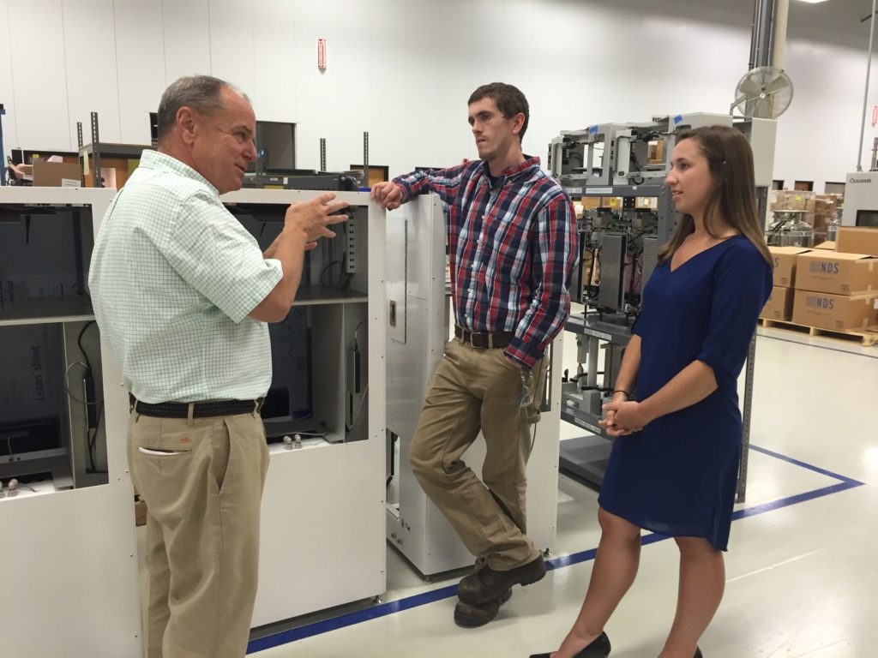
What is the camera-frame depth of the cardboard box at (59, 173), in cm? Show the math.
Edge pixels: (33, 173), (81, 174)
Actual size across the view ≈ 15.9 cm
Size in the image = √((81 − 33)² + (174 − 173)²) = 48 px
Focal length ≈ 690 px
Distance = focal length × actual size / size in the image = 690 × 15.9 / 48 = 228.6 cm
